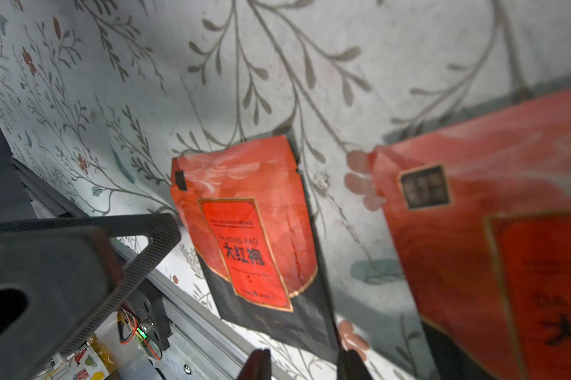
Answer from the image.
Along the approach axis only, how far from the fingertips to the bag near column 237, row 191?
About 3.7 centimeters, forward only.

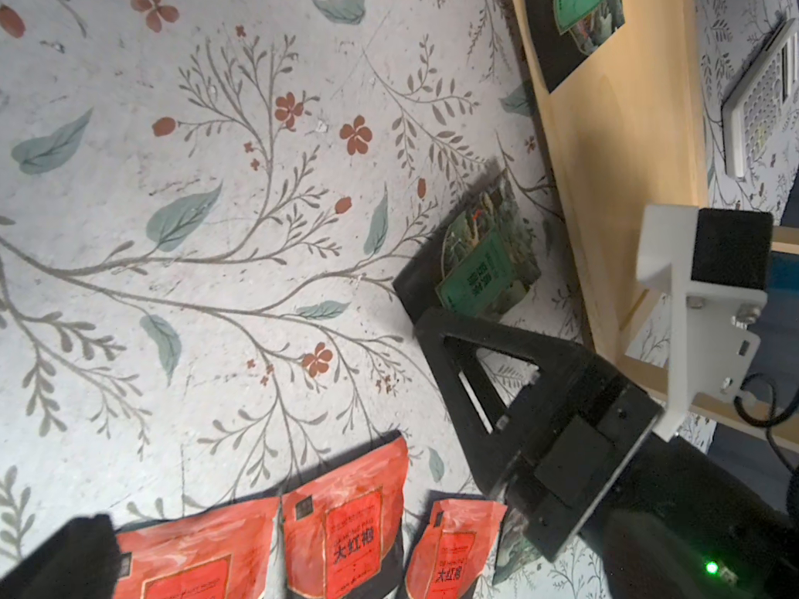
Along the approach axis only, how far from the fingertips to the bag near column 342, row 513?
About 11.1 centimeters, forward only.

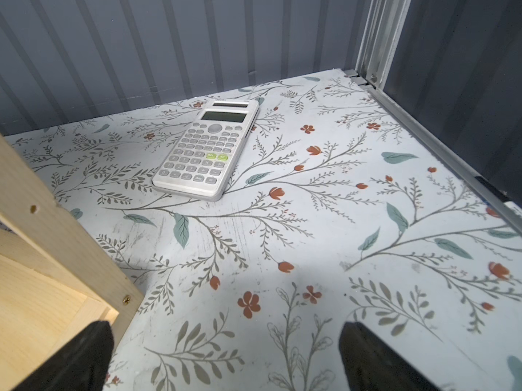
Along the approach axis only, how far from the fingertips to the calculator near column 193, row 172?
About 18.4 centimeters, forward only.

